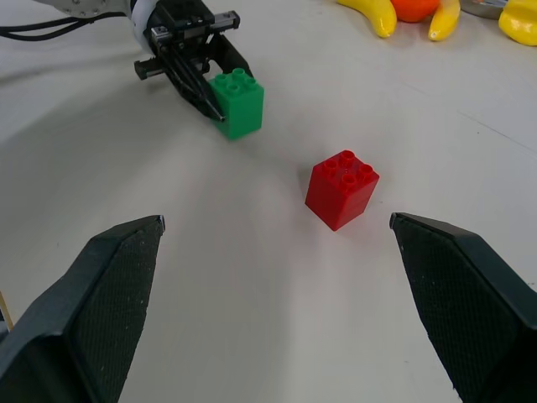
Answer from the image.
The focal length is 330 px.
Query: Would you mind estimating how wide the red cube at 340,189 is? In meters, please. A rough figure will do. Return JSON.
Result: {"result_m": 0.05}
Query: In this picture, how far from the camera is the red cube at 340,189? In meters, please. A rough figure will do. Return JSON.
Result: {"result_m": 0.21}
